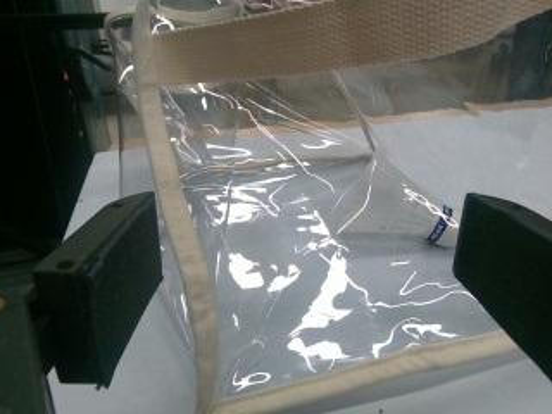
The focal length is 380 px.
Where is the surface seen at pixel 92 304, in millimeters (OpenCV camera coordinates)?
(-33, 17, 66)

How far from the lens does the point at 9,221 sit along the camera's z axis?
4.089ft

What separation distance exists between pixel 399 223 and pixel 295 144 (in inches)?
7.82

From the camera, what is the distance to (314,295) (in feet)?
0.74

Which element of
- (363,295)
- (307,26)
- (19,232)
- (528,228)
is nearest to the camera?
(528,228)

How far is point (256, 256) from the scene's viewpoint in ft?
0.85

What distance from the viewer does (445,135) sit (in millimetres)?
499

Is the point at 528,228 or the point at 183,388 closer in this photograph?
the point at 528,228

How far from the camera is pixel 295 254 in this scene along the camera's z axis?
0.26 metres

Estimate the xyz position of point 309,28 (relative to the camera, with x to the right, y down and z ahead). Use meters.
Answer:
(0.010, -0.054, 0.112)

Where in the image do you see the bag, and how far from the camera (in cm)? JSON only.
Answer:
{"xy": [292, 214], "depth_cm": 30.7}

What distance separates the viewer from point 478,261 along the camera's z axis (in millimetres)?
98

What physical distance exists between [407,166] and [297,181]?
0.13 metres

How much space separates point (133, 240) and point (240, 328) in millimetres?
138

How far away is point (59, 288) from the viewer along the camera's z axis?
0.06 m

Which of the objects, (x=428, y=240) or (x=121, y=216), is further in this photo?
(x=428, y=240)

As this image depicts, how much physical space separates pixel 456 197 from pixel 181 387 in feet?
0.94

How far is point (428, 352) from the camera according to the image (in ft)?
0.57
